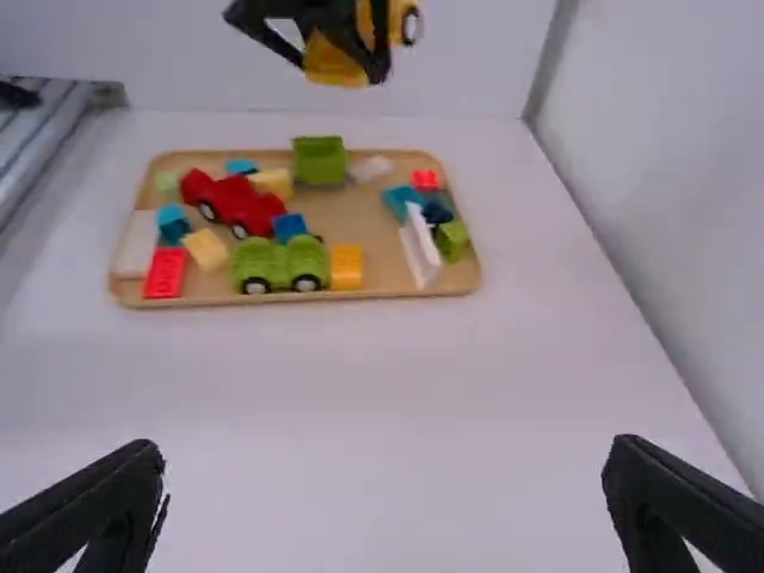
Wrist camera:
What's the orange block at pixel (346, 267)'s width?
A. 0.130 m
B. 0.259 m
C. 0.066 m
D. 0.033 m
D.

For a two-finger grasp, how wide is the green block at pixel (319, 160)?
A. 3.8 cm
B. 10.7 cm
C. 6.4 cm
C.

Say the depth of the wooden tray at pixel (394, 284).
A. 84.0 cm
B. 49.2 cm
B.

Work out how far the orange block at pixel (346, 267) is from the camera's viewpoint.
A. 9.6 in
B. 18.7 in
B.

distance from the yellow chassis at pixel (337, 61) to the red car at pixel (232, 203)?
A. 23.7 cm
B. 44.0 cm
A.

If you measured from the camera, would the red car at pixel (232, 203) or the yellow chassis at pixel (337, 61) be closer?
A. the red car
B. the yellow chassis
B.

